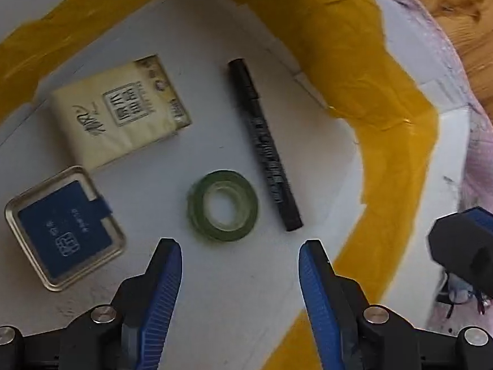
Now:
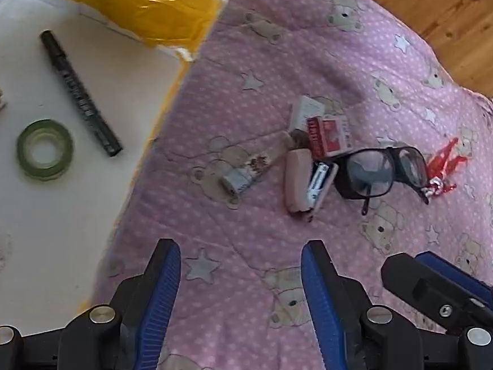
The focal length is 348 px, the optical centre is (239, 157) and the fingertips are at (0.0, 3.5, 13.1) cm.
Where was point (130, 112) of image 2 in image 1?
[305, 183]
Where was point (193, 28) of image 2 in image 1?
[391, 122]
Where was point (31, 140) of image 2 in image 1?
[212, 190]
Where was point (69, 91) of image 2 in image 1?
[257, 145]
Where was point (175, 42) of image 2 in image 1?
[360, 124]
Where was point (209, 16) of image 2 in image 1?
[416, 121]
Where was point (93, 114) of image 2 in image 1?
[281, 181]
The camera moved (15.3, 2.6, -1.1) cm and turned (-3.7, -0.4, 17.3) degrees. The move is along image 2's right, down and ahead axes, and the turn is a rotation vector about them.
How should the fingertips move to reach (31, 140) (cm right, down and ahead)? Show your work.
Match in image 1: (212, 190)
Lens distortion: too large to triangulate
Depth by eye ≈ 24.2 cm
Right of the camera ≈ -16.6 cm
Down from the camera ≈ -1.4 cm
Offset = (right, down, depth) - fingertips = (-16.6, -1.4, 24.2) - (0.0, 3.5, 13.1) = (-16.6, -4.9, 11.1) cm
Between the fingers? no
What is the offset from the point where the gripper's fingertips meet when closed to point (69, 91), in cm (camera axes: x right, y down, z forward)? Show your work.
Match in image 1: (257, 145)
Lens distortion: too large to triangulate
Depth by eye ≈ 26.6 cm
Right of the camera ≈ -14.4 cm
Down from the camera ≈ -5.6 cm
Offset = (right, down, depth) - fingertips = (-14.4, -5.6, 26.6) - (0.0, 3.5, 13.1) = (-14.4, -9.1, 13.5) cm
Between the fingers? no
